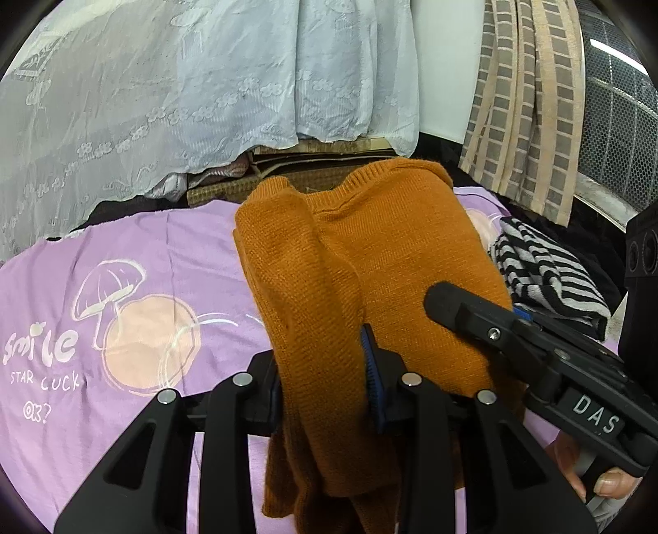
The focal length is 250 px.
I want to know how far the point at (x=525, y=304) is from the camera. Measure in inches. Approximately 8.9 in.
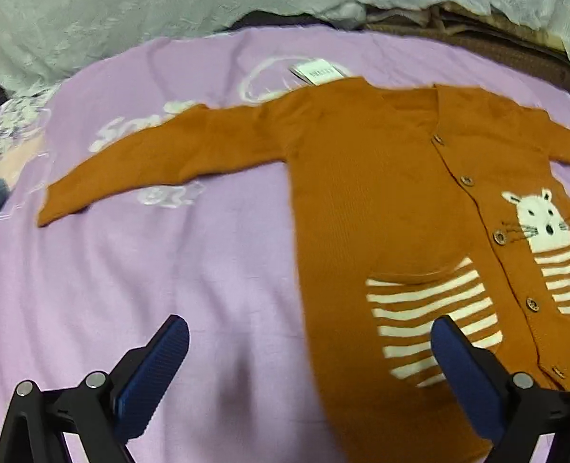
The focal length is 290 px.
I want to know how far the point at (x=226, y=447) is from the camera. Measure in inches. Approximately 5.0 in.
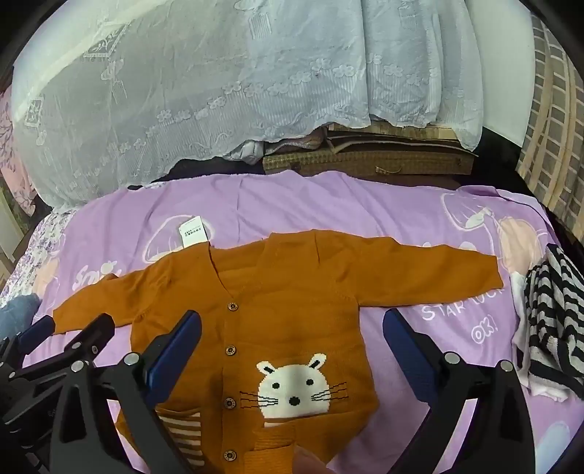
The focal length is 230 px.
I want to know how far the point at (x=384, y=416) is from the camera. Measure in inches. Approximately 6.7 in.
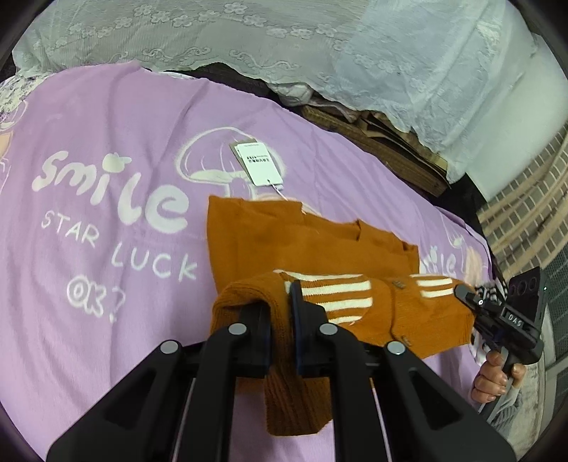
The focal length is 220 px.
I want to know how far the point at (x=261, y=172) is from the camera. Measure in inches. Approximately 12.1 in.
